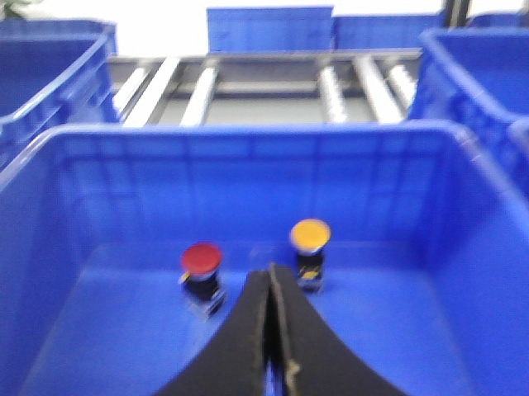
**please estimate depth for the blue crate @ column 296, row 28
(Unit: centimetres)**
That's 119.4 cm.

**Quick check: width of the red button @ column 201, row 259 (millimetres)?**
Close to 36 mm.

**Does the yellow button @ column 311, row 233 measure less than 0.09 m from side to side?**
yes

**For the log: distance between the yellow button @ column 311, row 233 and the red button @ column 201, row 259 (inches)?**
~4.3 in

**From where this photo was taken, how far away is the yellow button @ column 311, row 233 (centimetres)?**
Depth: 39.8 cm.

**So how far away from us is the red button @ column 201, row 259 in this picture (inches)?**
The depth is 14.9 in.

